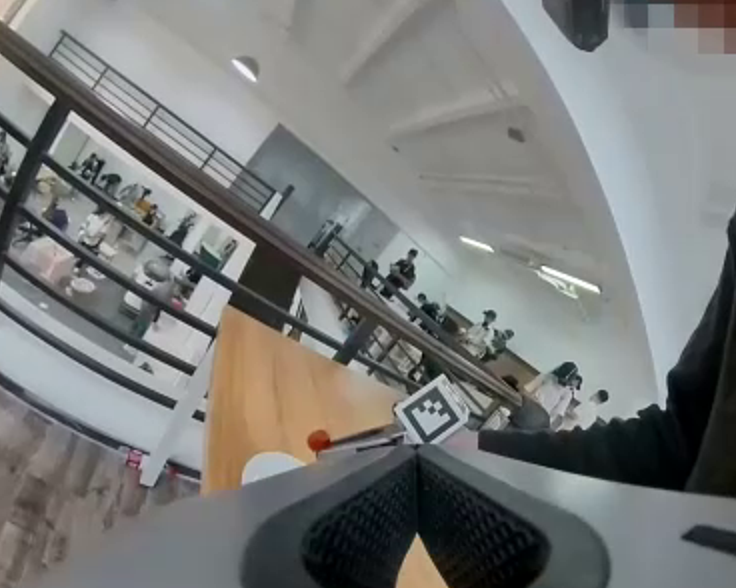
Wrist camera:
(1) Range to the spot at (347, 547), in millimeters?
Solution: 70 mm.
(2) Range to the spot at (455, 405), in millimeters?
Solution: 342 mm.
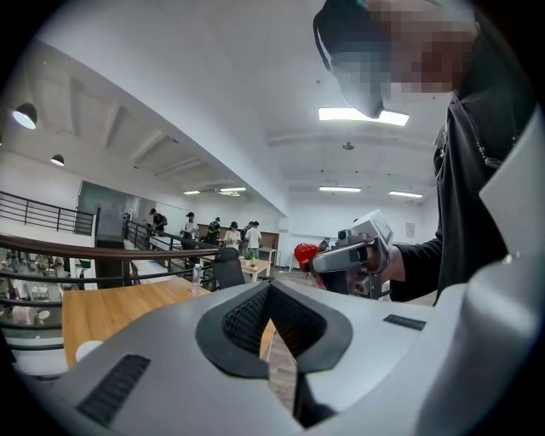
(3) Range to the spot at (347, 252), in millimeters?
Solution: 172 mm.
(4) Range to the spot at (371, 263), in millimeters?
Solution: 182 mm.
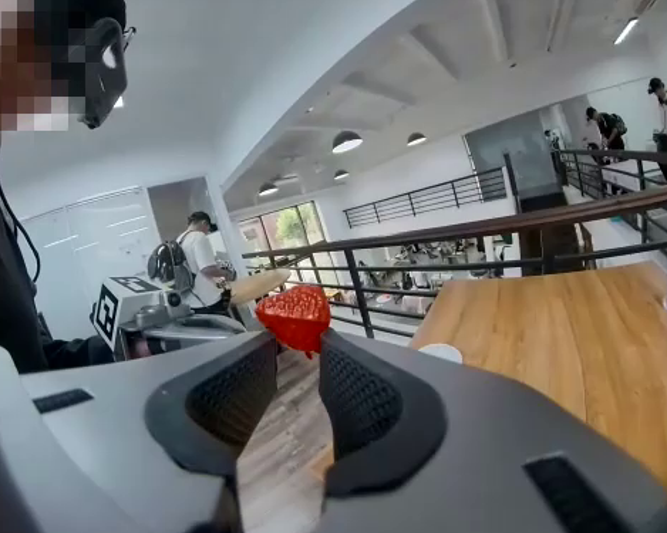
(5) Range to the spot at (258, 363), in millimeters?
Solution: 88 mm.
(6) Range to the spot at (141, 302), in millimeters?
Solution: 196 mm.
